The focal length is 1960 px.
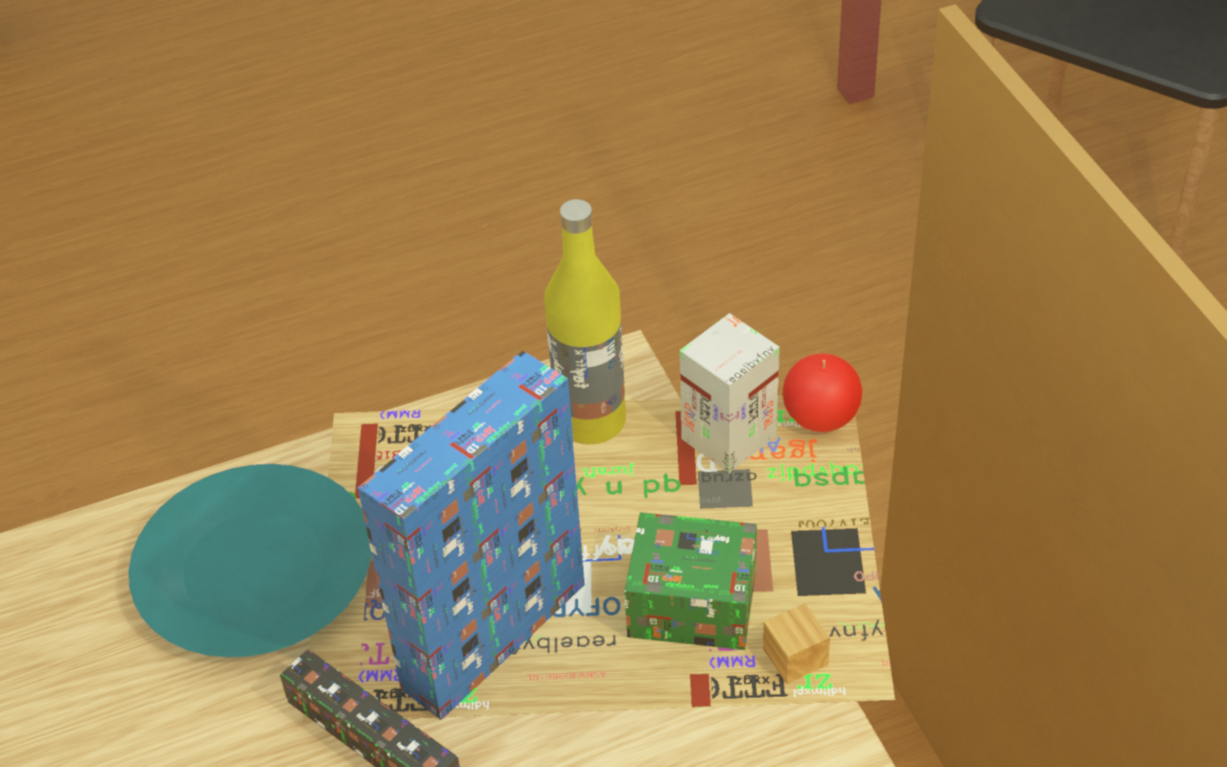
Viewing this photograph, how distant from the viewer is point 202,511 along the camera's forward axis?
2.024 meters

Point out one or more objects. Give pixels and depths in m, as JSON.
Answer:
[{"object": "box", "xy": [476, 532], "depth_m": 1.734}, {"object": "bottle", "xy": [586, 331], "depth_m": 1.952}]

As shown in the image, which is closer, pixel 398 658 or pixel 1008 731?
pixel 398 658

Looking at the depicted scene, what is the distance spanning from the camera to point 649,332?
335.8 centimetres

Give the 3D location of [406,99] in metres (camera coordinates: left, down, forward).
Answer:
(0.402, -0.553, 3.812)

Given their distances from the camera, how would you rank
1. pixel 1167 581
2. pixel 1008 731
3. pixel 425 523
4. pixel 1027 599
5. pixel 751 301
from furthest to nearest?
pixel 751 301
pixel 1008 731
pixel 1027 599
pixel 1167 581
pixel 425 523

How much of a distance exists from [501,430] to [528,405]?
3.7 cm

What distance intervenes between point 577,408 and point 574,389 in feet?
0.096

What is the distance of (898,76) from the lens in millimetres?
3800

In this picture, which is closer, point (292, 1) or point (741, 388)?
point (741, 388)

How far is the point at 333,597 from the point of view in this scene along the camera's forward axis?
6.359ft

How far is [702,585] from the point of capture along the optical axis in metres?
1.853

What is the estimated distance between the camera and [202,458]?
3.204m

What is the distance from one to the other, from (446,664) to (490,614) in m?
0.063

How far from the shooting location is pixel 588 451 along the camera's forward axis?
2073 millimetres

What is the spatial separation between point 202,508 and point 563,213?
49.8 centimetres

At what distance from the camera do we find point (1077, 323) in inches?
77.26

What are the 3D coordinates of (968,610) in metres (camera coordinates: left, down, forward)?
(-0.450, 0.288, 2.484)
